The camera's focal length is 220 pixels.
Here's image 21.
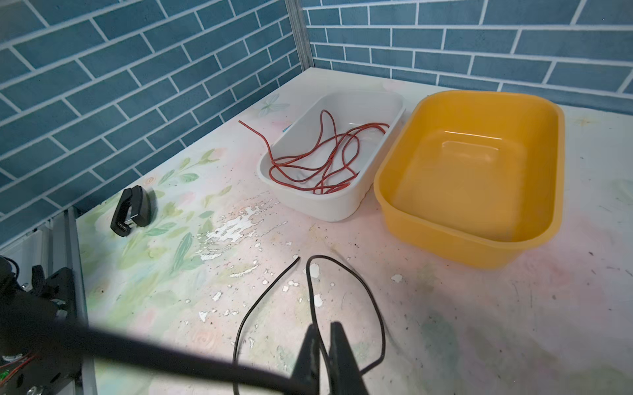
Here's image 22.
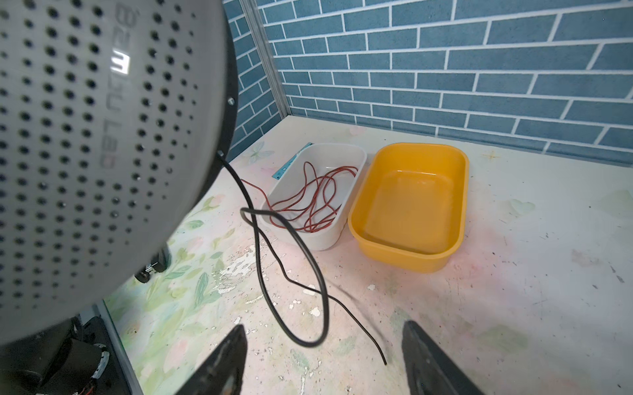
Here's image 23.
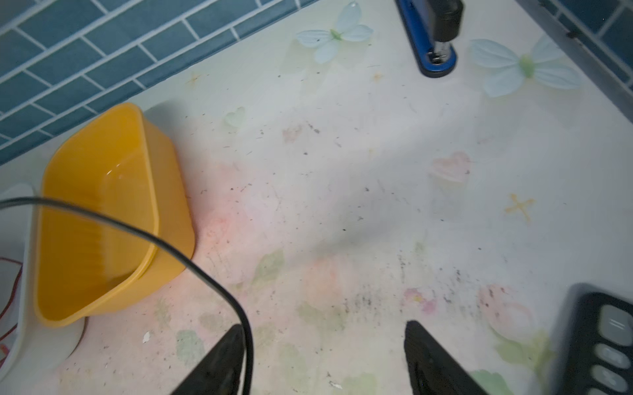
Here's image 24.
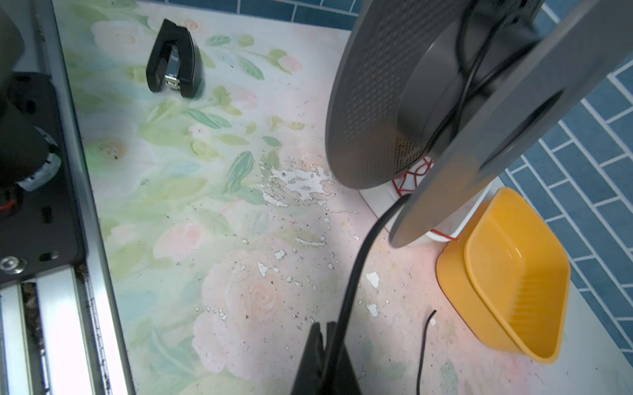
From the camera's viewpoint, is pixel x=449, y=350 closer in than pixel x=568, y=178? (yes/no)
Yes.
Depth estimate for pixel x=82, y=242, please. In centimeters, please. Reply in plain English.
It's roughly 19.4 cm from the lens.
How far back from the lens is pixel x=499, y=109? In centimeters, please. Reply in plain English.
Roughly 7.7 cm.
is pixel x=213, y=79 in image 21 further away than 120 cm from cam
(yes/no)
No.
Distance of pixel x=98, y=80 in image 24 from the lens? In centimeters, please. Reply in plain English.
26.1 cm.
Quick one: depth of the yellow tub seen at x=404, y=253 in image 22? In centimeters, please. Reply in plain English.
It's 30.3 cm away.
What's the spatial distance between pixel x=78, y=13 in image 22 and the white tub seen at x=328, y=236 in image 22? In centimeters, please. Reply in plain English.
Around 33.8 cm.
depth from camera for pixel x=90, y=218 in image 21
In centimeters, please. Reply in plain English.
Roughly 45.9 cm.
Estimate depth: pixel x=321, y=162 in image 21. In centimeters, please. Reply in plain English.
It's roughly 39.9 cm from the lens.
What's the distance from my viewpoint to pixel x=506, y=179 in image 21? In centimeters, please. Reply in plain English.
It's about 29.7 cm away.
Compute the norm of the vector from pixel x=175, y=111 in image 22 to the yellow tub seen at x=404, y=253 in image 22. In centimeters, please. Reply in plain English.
My estimate is 29.4 cm.
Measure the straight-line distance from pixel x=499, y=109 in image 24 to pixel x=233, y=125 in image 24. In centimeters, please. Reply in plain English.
Close to 30.2 cm.
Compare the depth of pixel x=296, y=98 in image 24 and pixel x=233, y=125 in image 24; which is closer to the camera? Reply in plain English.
Pixel x=233, y=125 in image 24 is closer.
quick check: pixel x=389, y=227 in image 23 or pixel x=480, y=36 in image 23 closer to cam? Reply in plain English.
Pixel x=389, y=227 in image 23 is the nearer one.
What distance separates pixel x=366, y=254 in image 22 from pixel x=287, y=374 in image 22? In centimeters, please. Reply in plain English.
19.7 cm or so.
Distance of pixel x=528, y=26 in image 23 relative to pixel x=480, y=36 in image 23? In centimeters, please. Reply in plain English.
Around 4.8 cm.
